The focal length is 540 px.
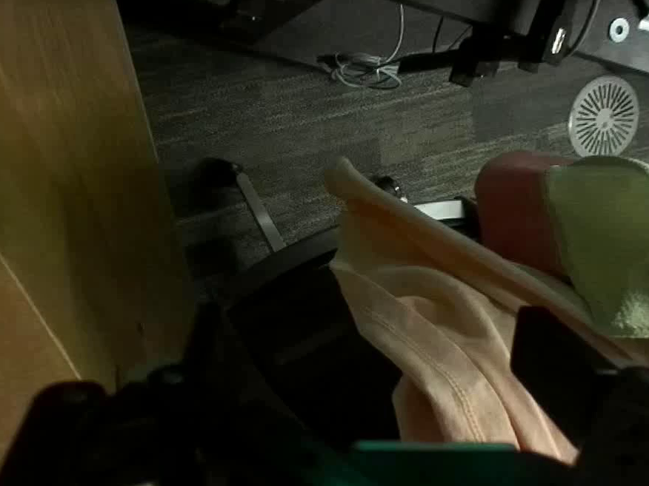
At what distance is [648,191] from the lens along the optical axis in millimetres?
265

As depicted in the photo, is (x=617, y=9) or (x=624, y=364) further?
(x=617, y=9)

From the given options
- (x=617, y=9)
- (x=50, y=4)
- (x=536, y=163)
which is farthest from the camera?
(x=617, y=9)

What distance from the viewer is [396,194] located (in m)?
1.37

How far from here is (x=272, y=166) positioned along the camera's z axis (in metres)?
1.28

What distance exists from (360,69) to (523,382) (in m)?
0.79

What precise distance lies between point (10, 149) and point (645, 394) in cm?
37.8

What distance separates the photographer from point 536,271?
0.32 meters

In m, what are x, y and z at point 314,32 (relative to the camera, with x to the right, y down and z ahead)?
(-0.025, -0.472, 1.229)

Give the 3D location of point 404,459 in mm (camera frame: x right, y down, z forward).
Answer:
(13, 37, 95)

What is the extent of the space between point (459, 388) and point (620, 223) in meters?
0.12

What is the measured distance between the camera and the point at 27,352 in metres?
0.25

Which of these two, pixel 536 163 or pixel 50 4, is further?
pixel 50 4

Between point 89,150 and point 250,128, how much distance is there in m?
0.79

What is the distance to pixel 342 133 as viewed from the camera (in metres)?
1.33

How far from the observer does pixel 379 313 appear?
298 millimetres

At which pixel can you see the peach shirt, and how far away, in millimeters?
(458,328), 278 millimeters

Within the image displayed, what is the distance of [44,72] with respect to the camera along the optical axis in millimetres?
450
